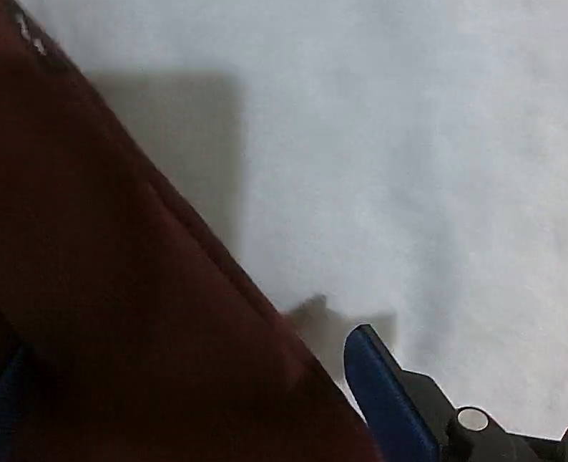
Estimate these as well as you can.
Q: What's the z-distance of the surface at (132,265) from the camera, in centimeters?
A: 12.4 cm
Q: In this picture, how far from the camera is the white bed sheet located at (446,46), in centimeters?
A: 13.8 cm
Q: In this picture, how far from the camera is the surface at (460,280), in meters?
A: 0.147 m
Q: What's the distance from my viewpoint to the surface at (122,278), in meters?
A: 0.123 m
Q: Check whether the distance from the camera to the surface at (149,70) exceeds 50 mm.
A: yes
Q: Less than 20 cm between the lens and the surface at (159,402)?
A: yes
